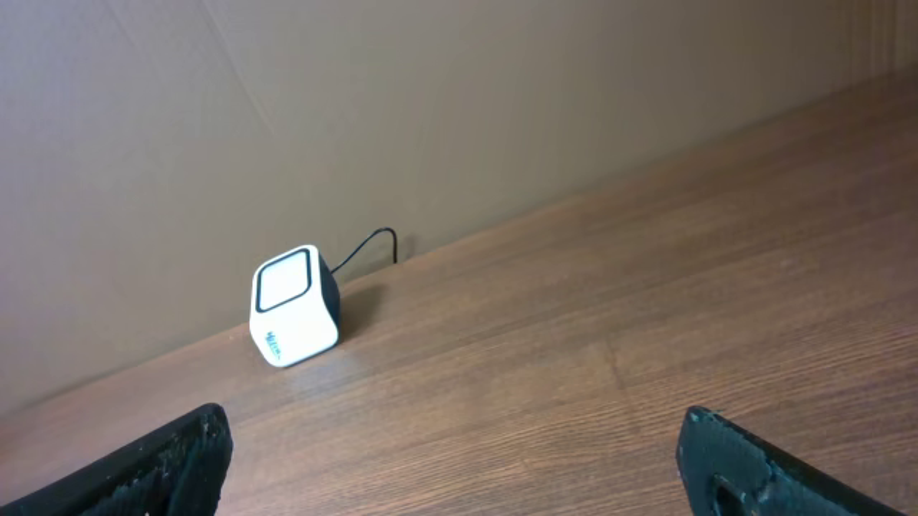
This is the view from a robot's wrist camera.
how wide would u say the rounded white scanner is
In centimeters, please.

~10.0 cm

